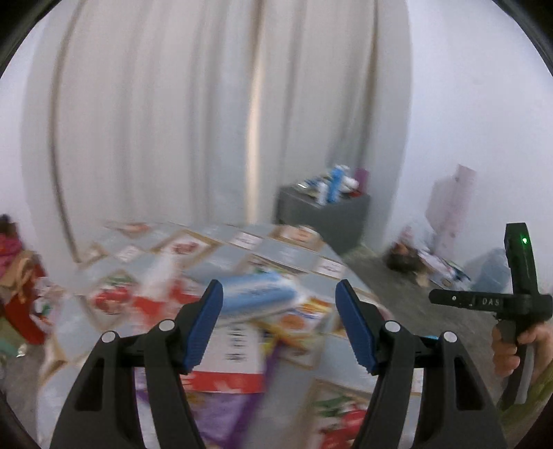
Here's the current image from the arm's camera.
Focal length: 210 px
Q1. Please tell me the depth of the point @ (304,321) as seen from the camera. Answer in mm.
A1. approx. 282 millimeters

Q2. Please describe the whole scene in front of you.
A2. A table with a colourful patterned cover holds a few items, including a blue-and-white pack near the middle. Tall pale curtains hang behind it, and a dark grey box-like piece stands in the background with small things on top. My gripper fingers come in from the bottom, and another black gripper is visible at the right.

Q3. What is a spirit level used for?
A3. It is used to check whether a surface is perfectly horizontal or vertical.

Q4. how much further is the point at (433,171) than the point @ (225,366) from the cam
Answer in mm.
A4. approx. 986 millimeters

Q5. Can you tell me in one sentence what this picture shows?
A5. My two dark gripper fingers reach over a table with a colourful cover and a few packages on it, with pale curtains behind.

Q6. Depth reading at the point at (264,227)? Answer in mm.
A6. approx. 559 millimeters

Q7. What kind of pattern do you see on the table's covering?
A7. It has a patchwork of squares with red, flower-like shapes.

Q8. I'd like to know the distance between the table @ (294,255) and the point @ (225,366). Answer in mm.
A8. approx. 290 millimeters

